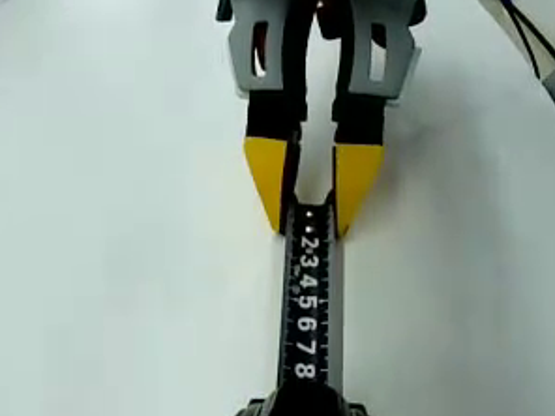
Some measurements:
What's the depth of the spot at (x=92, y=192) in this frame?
~24.3 centimetres.

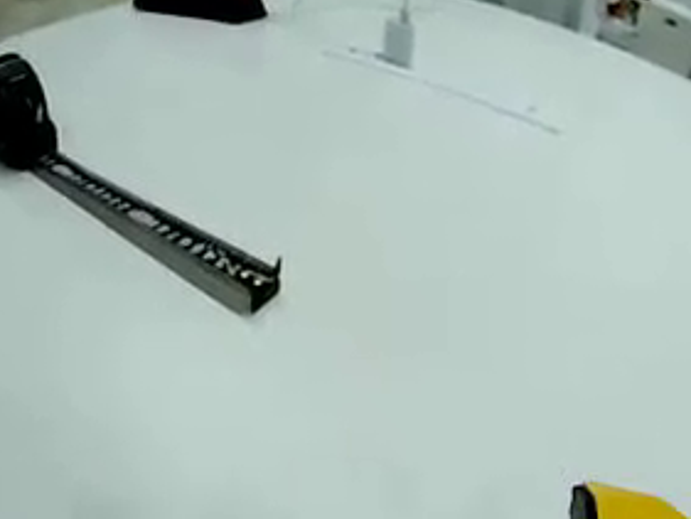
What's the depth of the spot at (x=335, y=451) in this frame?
~21.3 centimetres.

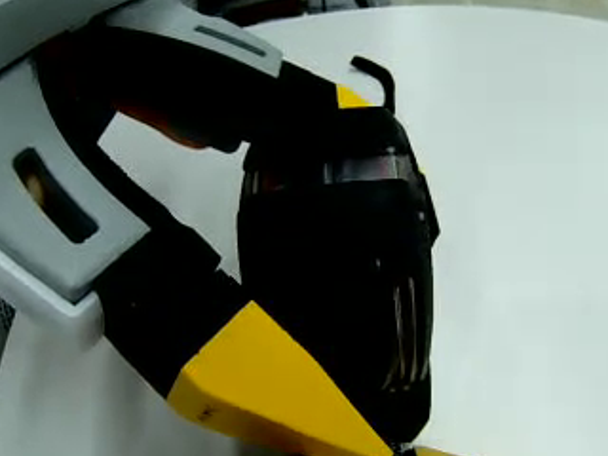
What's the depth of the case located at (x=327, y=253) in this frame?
~8.7 centimetres.

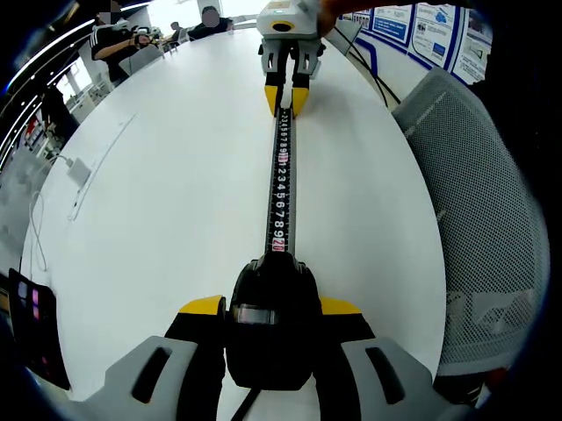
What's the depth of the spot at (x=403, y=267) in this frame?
~16.0 centimetres.

